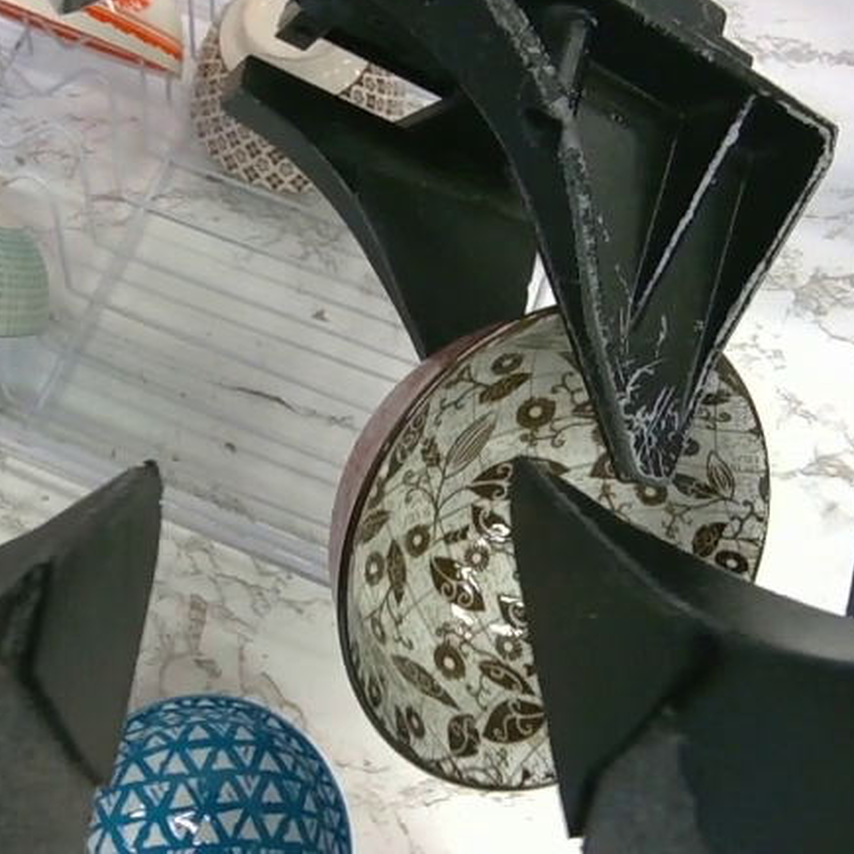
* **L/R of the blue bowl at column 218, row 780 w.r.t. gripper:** left
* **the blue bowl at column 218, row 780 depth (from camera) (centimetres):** 34
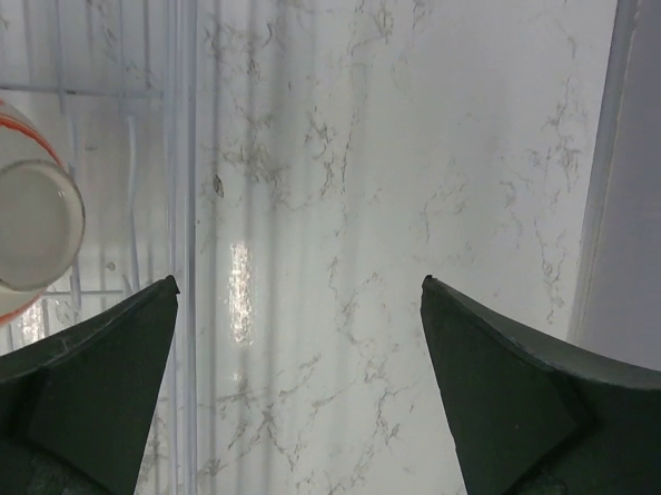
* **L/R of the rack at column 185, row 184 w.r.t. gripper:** left
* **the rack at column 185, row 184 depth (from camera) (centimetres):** 26
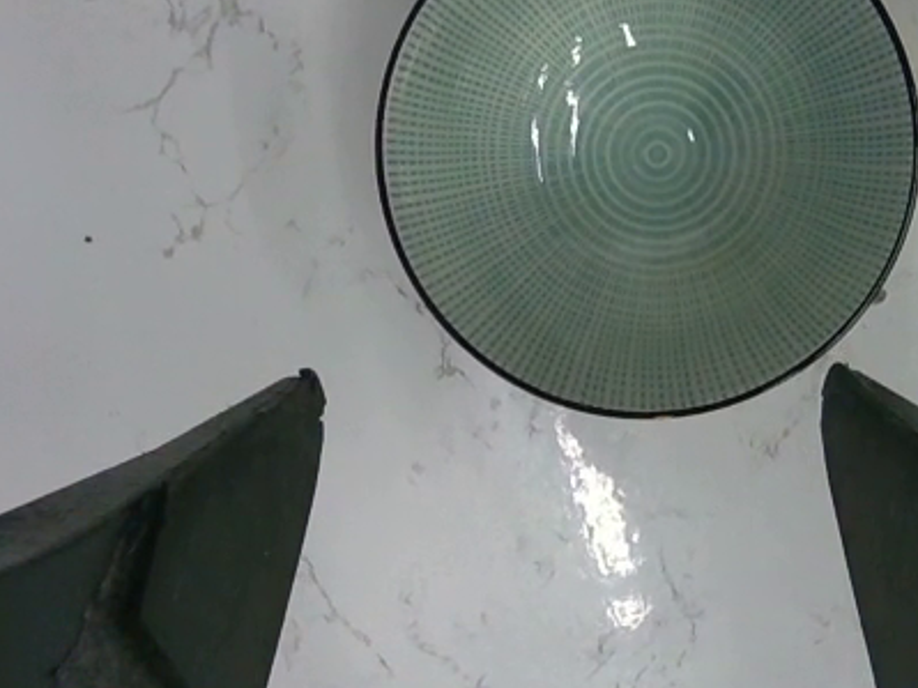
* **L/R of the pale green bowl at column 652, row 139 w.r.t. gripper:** right
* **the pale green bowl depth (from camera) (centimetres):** 23
